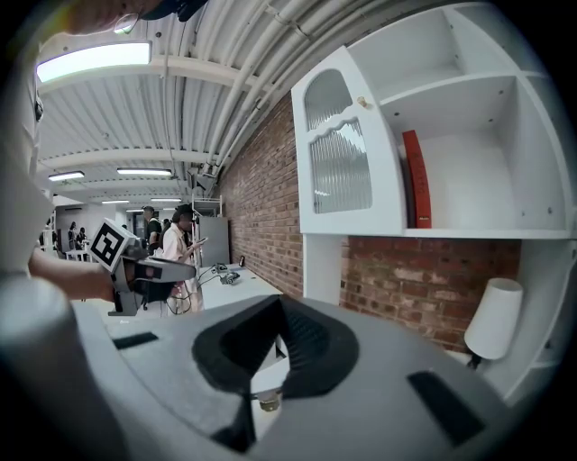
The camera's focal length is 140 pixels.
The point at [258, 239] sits 1448mm from the camera.
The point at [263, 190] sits 1314mm from the camera.
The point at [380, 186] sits 245mm from the camera.
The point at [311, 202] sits 411mm from the camera.
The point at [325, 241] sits 520mm from the camera.
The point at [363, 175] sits 276mm from the camera.
